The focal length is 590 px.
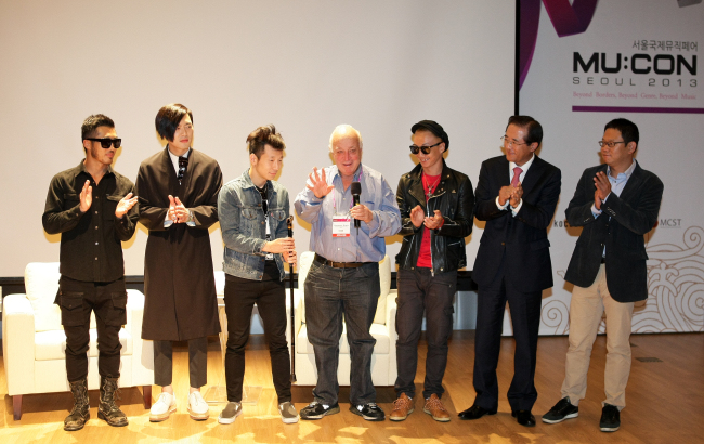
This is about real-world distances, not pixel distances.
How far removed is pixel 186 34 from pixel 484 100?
2.90 meters

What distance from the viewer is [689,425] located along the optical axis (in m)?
3.93

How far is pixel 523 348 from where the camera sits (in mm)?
3900

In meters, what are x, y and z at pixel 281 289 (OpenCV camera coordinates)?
(-0.47, 0.45, 3.91)

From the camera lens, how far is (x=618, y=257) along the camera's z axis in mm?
3836

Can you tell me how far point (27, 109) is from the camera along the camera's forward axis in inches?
207

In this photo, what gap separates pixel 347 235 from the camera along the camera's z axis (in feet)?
12.1

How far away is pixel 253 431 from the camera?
3.76 meters

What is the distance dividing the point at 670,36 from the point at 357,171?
14.9 feet

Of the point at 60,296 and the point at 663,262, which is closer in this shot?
the point at 60,296

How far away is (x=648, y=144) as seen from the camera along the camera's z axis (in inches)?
250

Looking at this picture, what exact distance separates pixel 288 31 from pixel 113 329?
3165 mm

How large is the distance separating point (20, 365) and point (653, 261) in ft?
19.8

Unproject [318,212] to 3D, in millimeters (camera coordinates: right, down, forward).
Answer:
(-214, -60, 3820)

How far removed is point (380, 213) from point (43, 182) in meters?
3.38

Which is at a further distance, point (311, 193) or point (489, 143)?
point (489, 143)

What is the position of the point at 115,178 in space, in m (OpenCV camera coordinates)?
(-1.56, -0.29, 3.90)

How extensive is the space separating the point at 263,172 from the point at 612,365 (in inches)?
103

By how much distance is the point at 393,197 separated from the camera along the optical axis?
12.8 feet

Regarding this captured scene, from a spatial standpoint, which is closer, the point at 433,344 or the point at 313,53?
the point at 433,344

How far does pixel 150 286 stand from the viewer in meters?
3.80
